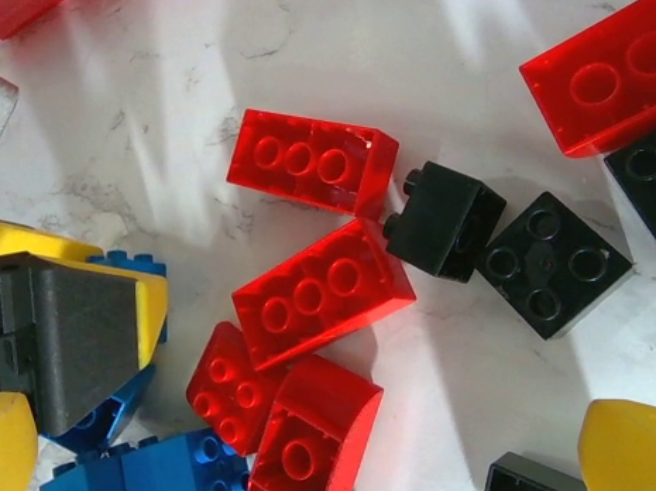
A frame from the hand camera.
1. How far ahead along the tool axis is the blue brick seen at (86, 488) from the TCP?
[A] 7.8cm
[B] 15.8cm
A
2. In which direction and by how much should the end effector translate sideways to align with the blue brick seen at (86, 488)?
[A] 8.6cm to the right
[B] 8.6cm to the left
B
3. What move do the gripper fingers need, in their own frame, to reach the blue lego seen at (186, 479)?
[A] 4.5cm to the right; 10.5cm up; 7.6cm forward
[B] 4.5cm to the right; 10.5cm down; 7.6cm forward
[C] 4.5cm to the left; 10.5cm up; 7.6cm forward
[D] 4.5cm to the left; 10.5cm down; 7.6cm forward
D
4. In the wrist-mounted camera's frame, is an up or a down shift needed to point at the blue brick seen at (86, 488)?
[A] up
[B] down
B
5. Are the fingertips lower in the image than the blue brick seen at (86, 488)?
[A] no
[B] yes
A
